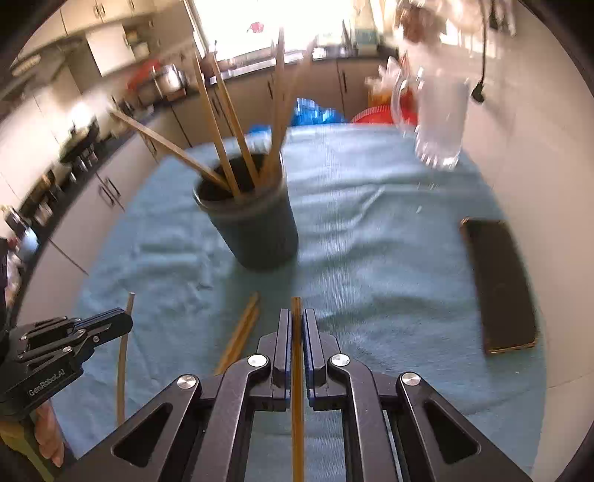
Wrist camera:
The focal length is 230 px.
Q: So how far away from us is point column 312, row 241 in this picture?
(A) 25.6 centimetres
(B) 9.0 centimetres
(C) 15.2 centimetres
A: (A) 25.6 centimetres
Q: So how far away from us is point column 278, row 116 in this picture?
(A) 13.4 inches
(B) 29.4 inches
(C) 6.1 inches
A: (C) 6.1 inches
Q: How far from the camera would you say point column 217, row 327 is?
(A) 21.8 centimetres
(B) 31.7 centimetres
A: (A) 21.8 centimetres
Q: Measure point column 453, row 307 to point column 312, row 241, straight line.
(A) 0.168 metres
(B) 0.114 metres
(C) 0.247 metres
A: (A) 0.168 metres
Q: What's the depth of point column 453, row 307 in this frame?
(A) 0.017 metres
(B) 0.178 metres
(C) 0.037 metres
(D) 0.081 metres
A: (B) 0.178 metres
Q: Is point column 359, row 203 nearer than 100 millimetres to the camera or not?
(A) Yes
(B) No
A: (B) No
